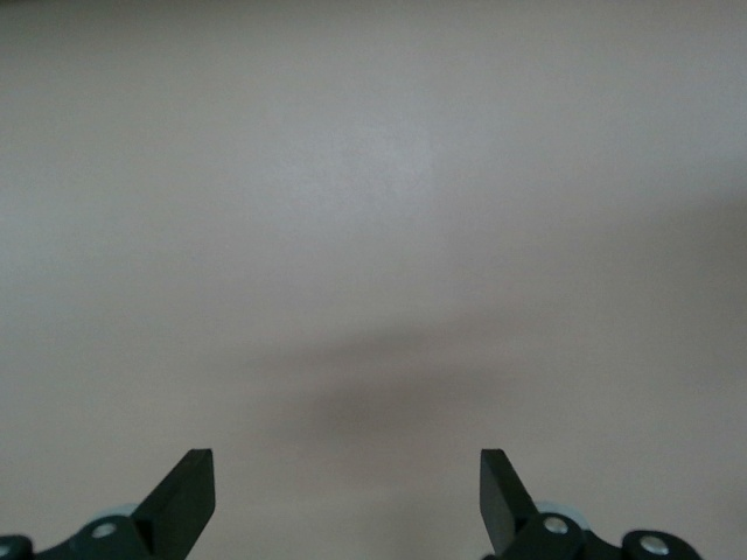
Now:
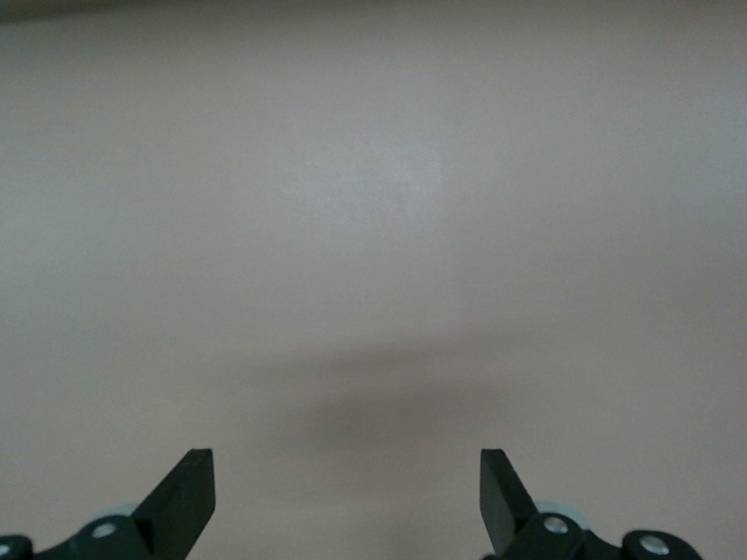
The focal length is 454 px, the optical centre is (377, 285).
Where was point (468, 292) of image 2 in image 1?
[463, 274]
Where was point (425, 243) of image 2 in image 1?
[416, 225]
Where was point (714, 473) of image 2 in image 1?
[722, 448]
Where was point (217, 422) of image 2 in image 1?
[211, 419]
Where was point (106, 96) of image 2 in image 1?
[76, 86]
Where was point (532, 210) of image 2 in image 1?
[526, 186]
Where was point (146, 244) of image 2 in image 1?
[127, 239]
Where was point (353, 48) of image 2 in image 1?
[331, 23]
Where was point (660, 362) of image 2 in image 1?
[663, 338]
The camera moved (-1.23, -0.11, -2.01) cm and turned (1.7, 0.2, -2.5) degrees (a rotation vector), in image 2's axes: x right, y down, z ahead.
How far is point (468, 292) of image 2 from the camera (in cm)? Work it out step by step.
Match in image 1: (463, 274)
Lens distortion: small
Corrected for the turn = (463, 274) rotated by (-1.7, -0.2, 2.5) degrees = (461, 291)
Parallax in x = 461 - 468 = -7 px, too small to triangulate
Depth ≈ 59.1 cm
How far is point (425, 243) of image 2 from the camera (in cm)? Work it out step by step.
Match in image 1: (416, 225)
Lens distortion: small
Corrected for the turn = (416, 225) rotated by (-1.7, -0.2, 2.5) degrees = (417, 240)
Parallax in x = 417 - 425 = -8 px, too small to triangulate
Depth ≈ 58.5 cm
